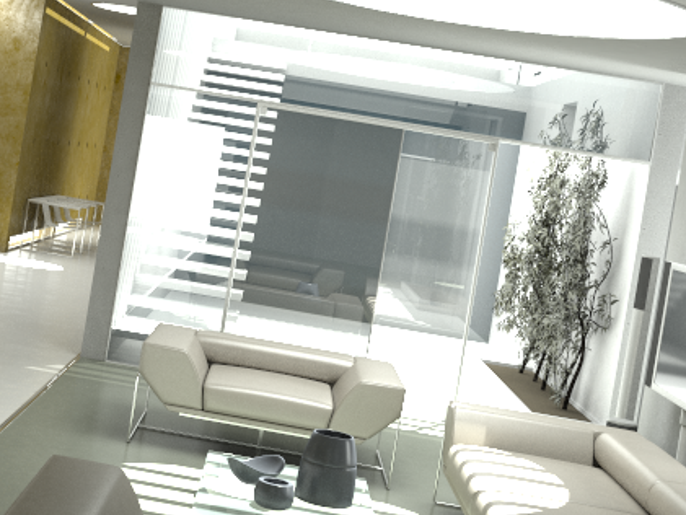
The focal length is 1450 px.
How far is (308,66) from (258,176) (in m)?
0.90

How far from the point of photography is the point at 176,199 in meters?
10.7

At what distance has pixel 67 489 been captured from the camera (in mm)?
4457

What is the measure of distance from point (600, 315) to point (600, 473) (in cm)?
440

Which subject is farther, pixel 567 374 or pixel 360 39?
pixel 567 374

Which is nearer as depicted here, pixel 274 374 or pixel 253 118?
pixel 274 374

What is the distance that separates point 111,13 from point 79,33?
168 centimetres

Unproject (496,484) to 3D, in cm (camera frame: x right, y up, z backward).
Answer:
(67, -101, -667)

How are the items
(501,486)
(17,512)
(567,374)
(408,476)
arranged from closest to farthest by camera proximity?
1. (17,512)
2. (501,486)
3. (408,476)
4. (567,374)

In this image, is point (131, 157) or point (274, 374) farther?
point (131, 157)

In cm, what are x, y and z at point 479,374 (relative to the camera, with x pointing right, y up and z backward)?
(123, -106, -1361)

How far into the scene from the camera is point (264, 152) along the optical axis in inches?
421

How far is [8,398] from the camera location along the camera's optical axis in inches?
342

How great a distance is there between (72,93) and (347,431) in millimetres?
13993

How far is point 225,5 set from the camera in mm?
9970

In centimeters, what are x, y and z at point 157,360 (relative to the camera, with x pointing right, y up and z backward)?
(-103, -58, -803)

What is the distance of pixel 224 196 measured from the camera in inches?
423

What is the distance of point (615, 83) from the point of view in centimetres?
1080

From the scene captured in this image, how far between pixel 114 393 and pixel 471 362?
19.9 feet

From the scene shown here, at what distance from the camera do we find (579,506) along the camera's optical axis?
256 inches

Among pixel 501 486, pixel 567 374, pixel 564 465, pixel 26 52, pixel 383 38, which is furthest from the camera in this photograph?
pixel 26 52

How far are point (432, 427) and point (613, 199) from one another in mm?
2636

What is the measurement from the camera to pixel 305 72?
10698 millimetres
